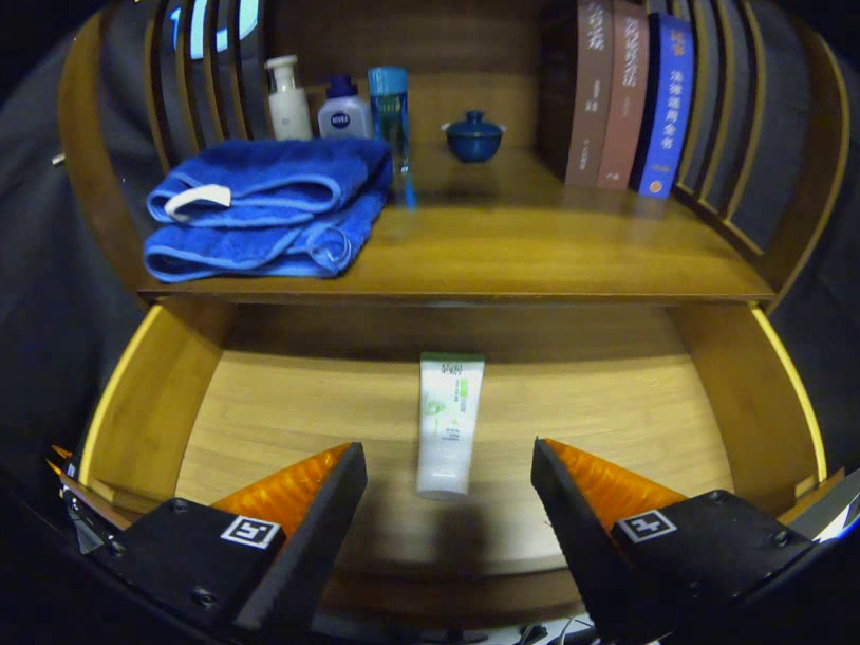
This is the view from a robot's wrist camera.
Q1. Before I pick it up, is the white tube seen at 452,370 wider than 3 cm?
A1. Yes

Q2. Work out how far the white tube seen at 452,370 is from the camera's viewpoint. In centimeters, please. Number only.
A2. 29.6

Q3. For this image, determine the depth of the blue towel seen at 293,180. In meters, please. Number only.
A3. 0.199

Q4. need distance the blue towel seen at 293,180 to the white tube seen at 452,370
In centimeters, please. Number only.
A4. 21.5

